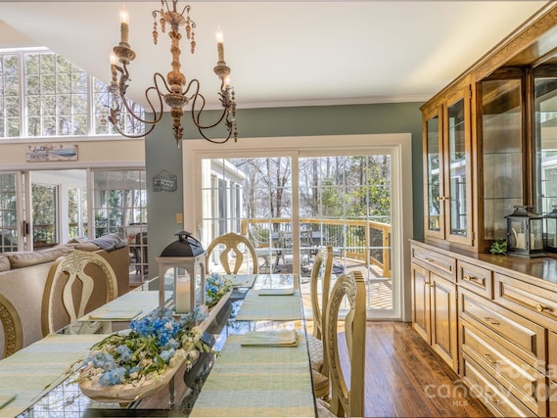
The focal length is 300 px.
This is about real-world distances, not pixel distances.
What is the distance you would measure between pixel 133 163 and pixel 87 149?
2.54 ft

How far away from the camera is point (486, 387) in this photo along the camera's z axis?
1.71 m

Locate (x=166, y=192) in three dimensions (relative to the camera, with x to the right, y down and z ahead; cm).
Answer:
(-119, -18, 329)

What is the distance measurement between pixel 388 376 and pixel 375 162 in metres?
1.98

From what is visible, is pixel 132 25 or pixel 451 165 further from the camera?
pixel 451 165

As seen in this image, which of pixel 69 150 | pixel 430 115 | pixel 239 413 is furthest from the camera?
pixel 69 150

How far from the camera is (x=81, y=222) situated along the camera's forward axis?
233 inches

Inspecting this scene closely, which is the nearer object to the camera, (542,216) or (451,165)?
(542,216)

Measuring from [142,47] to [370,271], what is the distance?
2.84 meters

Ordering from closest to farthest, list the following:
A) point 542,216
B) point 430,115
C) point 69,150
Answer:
1. point 542,216
2. point 430,115
3. point 69,150

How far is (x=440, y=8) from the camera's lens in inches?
67.1

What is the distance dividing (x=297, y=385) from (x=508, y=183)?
6.41ft

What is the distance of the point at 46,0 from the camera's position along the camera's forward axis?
1673 mm

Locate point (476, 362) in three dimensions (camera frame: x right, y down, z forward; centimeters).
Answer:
(119, 92, 181)

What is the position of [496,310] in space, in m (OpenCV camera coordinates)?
(1.18, 0.55, 1.62)

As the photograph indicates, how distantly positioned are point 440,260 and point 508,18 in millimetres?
1579

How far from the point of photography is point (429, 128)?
2.71 metres

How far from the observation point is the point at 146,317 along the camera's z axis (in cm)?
109

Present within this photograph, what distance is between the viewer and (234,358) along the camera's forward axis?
116cm

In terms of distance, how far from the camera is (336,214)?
322 centimetres

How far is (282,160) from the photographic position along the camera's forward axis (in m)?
3.20

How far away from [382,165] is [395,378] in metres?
1.97

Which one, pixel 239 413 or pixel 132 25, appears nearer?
pixel 239 413
